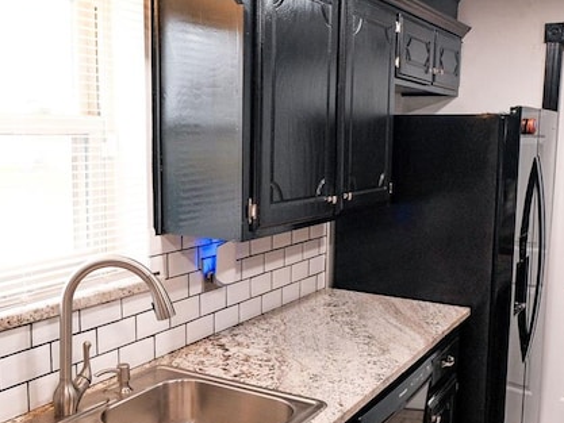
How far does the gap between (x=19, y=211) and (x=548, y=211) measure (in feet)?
8.48

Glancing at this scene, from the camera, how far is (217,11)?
1928mm

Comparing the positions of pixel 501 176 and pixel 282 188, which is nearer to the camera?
pixel 282 188

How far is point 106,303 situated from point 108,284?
6cm

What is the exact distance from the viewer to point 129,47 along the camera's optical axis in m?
2.01

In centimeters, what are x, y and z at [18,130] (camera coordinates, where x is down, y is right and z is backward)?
(-20, -66, -174)

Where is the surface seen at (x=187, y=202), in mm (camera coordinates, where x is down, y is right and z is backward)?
(-28, -280, -2062)

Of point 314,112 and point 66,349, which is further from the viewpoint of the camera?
point 314,112

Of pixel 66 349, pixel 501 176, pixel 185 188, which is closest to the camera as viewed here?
pixel 66 349

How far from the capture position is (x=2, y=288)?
170 centimetres

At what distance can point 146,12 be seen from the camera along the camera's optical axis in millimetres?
2031

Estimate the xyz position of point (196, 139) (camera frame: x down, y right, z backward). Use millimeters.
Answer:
(-207, -246, -2017)

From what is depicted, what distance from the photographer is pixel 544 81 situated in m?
3.54

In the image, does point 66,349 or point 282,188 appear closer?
point 66,349

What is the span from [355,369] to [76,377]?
824mm

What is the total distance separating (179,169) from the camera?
2.07 metres

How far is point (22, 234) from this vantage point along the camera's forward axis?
1782 millimetres

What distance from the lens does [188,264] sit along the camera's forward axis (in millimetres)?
2280

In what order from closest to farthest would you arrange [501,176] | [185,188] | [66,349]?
1. [66,349]
2. [185,188]
3. [501,176]

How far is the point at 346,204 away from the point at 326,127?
327mm

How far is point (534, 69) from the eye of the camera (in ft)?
11.7

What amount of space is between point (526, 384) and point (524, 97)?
4.76 ft

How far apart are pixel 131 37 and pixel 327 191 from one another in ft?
2.66
